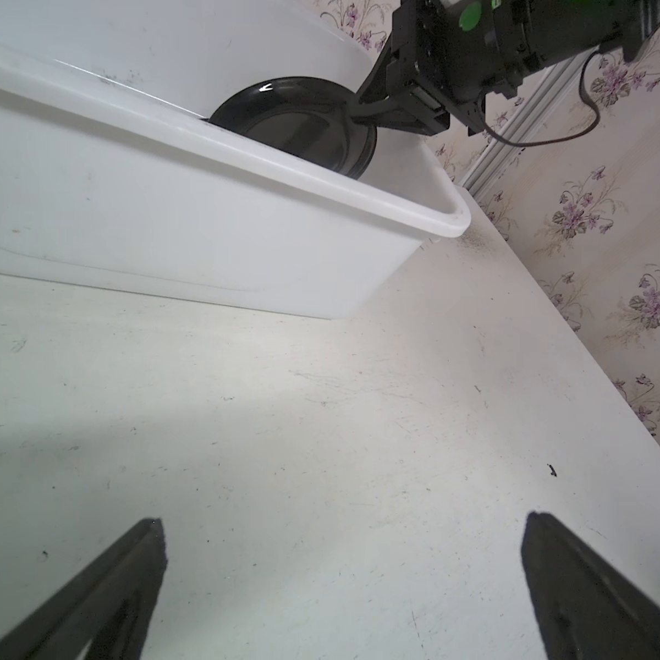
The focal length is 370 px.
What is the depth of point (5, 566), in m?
0.163
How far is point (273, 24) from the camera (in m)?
0.390
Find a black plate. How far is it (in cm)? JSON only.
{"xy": [290, 113], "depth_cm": 34.5}
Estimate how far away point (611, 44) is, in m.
0.206
